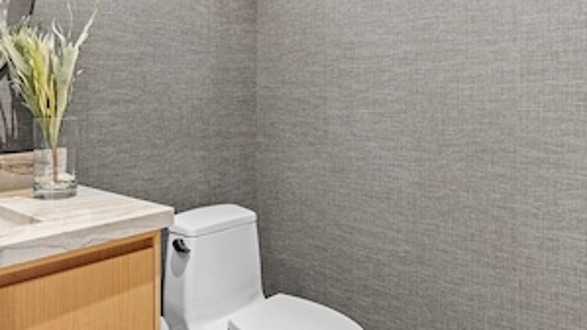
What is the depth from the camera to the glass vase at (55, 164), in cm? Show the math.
Edge pixels: (63, 122), (63, 198)
Physical span across the line of sight: about 19.2 cm
Span in the image = 198 - 122 = 76 px
Focal length: about 610 px
Depth = focal length * physical span / span in the image = 610 * 19.2 / 76 = 154.1 cm
